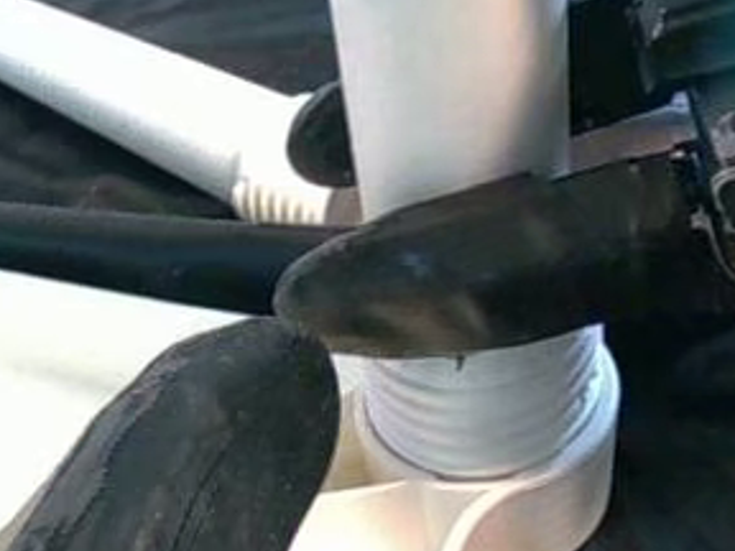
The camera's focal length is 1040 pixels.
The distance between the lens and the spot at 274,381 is 88 mm.
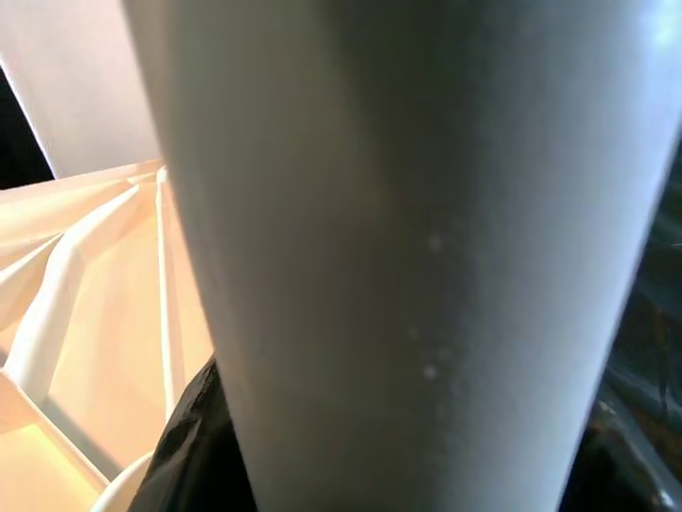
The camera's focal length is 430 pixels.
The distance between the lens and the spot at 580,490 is 64 mm.
